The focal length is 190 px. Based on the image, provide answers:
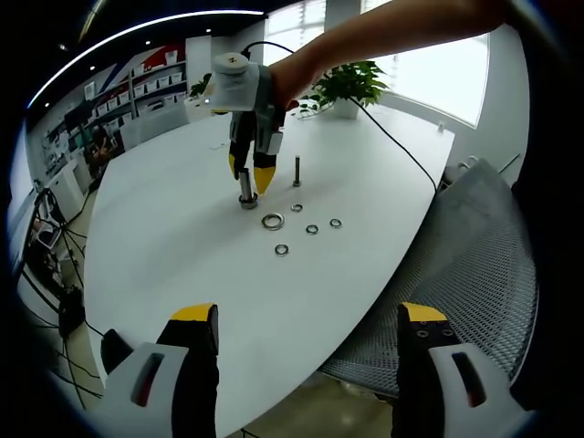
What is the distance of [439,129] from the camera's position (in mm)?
1215

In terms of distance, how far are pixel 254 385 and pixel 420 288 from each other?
0.218 m

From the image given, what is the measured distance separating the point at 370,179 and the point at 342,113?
68.1cm

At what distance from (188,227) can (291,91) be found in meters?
0.256

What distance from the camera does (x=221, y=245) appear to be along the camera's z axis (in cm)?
25.6

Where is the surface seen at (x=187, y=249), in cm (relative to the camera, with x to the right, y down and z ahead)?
(-16.6, 3.8, 24.6)

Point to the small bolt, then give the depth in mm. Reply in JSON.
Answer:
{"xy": [297, 170], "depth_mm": 355}

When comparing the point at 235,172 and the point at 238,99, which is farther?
the point at 235,172

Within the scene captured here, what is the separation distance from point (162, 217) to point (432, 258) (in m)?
0.454

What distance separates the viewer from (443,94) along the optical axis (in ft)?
4.983

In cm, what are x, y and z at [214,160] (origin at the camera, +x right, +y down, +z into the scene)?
(-23.3, -17.1, 46.8)

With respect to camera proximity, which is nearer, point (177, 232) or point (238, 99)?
point (238, 99)

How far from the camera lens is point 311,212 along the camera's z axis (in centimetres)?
31.8

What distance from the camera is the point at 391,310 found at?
7.78 inches

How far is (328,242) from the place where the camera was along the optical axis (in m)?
0.272

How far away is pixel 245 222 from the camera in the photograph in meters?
0.294

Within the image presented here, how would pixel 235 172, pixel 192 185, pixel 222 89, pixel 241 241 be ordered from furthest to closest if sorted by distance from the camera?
pixel 192 185 → pixel 235 172 → pixel 241 241 → pixel 222 89

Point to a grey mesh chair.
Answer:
[456,302]

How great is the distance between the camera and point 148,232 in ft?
0.867
